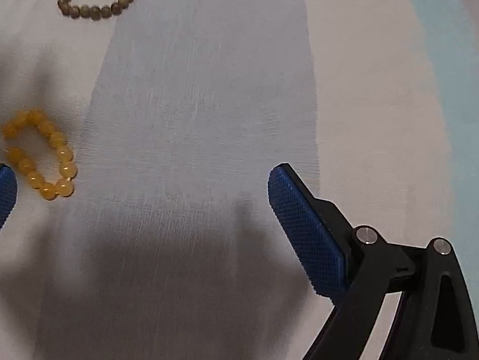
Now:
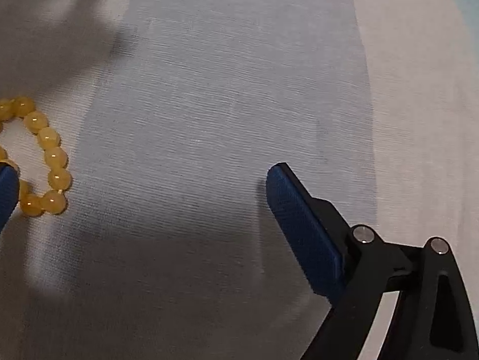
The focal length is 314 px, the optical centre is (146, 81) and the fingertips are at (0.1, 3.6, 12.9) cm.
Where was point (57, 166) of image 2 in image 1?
[65, 160]
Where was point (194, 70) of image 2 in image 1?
[168, 84]
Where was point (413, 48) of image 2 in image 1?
[363, 53]
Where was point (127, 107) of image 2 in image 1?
[116, 114]
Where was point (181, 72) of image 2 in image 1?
[158, 86]
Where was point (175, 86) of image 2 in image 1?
[153, 97]
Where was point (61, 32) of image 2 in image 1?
[61, 56]
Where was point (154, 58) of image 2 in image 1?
[136, 75]
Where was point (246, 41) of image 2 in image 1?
[210, 59]
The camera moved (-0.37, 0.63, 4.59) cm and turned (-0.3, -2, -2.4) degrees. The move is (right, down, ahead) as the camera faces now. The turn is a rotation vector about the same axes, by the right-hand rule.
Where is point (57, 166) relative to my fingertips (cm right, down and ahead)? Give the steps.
In image 1: (65, 160)
Lens distortion: small
Without the rotation = (65, 160) rotated by (0.3, 2, 2.4) degrees = (74, 154)
Parallax in x = 74 - 57 = 17 px
Pixels from centre = 74 - 146 = -72 px
Depth = (focal length × move right - pixels from centre × move ahead) / parallax = (314 × (-0.37) - (-72) × 4.59) / 17 = (-116.18 - (-330.48)) / 17 = 214.3 / 17 = 12.6 cm
Right of the camera ≈ -3.8 cm
Down from the camera ≈ 3.6 cm
From the fingertips = (right, down, depth) - fingertips = (-3.8, 3.6, 12.6) - (0.1, 3.6, 12.9) = (-3.9, 0.0, -0.3) cm
If I closed now, would that point be between the fingertips? maybe
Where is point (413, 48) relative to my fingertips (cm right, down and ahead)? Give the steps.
In image 1: (363, 53)
Lens distortion: too large to triangulate
Depth by eye ≈ 16.6 cm
Right of the camera ≈ 19.4 cm
Down from the camera ≈ -2.4 cm
From the fingertips = (right, down, depth) - fingertips = (19.4, -2.4, 16.6) - (0.1, 3.6, 12.9) = (19.3, -6.0, 3.7) cm
If I closed now, would that point be between the fingertips? no
